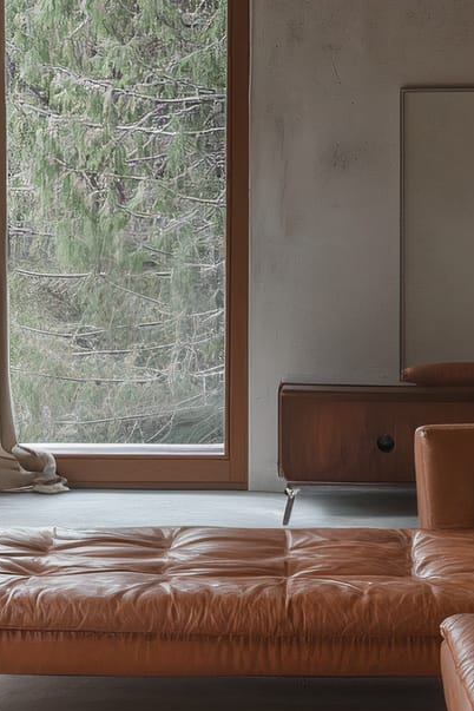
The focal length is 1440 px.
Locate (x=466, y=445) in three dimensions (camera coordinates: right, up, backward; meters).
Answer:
(0.67, -0.26, -4.27)

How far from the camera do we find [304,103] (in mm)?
6742

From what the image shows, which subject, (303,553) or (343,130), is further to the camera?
(343,130)

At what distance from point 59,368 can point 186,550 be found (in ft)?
9.70

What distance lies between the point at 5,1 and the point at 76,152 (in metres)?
0.80

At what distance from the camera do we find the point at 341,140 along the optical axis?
6.75 meters

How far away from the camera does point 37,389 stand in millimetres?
6966

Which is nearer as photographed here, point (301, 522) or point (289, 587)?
point (289, 587)

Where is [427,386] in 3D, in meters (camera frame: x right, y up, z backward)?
(0.80, -0.13, -6.10)

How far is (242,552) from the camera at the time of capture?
411cm

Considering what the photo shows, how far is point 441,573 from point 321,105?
3457mm

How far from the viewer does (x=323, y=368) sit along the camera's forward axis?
6843mm

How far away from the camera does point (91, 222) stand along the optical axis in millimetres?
6865

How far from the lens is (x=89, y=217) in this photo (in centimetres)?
687

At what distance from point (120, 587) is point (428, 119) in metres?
3.67

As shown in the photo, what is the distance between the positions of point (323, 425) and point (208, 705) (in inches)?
97.1

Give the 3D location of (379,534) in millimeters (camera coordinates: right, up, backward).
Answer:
(414, -516, -4285)

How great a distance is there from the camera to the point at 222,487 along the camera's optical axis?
691 centimetres

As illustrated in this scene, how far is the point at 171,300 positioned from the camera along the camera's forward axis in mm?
6907

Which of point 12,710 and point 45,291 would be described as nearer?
point 12,710

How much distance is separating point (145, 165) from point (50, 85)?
1.96ft
